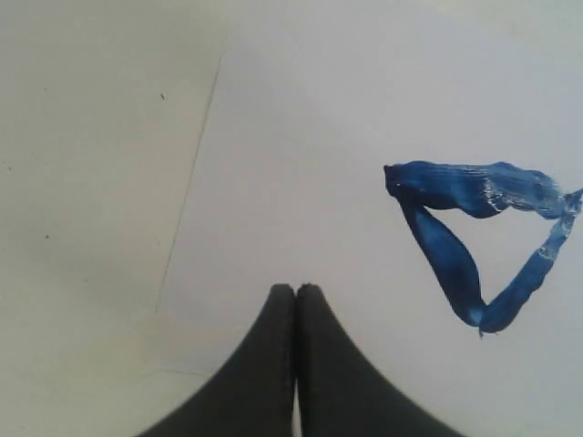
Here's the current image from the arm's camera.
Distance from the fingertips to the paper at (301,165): 117 millimetres.
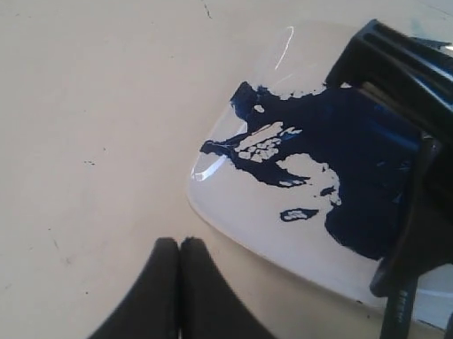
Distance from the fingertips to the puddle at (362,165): 212 millimetres.
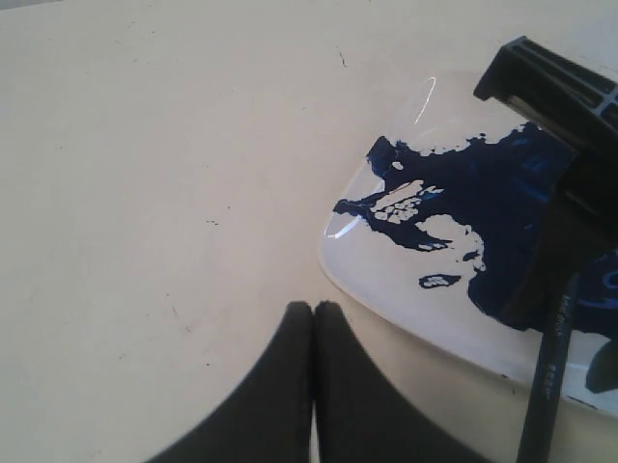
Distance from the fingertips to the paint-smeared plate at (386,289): 156 millimetres.
